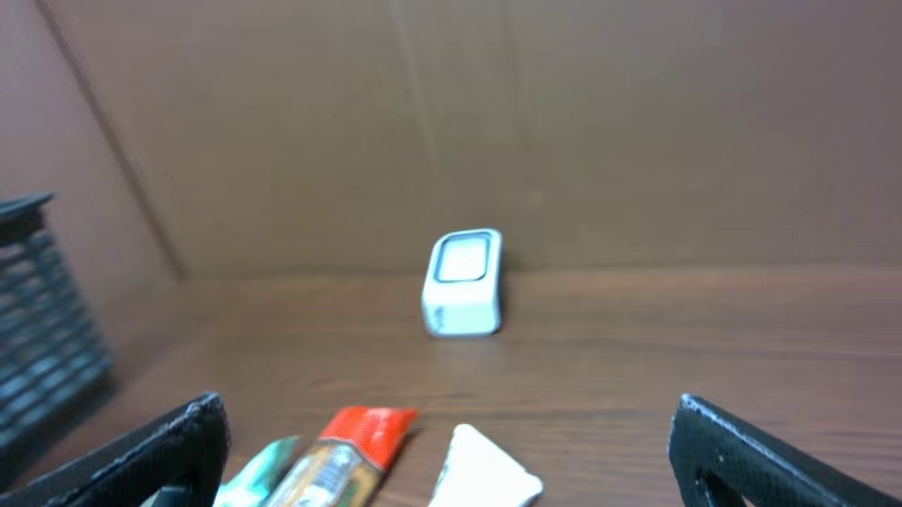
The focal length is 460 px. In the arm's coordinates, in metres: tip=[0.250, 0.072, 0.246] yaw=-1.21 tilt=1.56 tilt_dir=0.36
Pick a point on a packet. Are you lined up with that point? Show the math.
Packet: at (333, 478)
Going straight down, the gripper lands: below the picture
Error right in the picture ≈ -0.148 m
Error up in the picture ≈ 0.186 m
Picture right, in the arm's axes = (cos(yaw), sin(yaw)) = (cos(-1.21), sin(-1.21)) = (0.353, -0.936)
Picture up, in the arm's axes = (-sin(yaw), cos(yaw)) = (0.936, 0.353)
Move = error right × picture right + error up × picture up = -0.148 × (0.353, -0.936) + 0.186 × (0.936, 0.353) = (0.122, 0.204) m
Target = tip + move = (0.250, 0.072) + (0.122, 0.204) = (0.372, 0.276) m
Distance to move = √(0.122² + 0.204²) = 0.238 m
Lined up (within 0.02 m)? 0.238 ≥ 0.02, so no
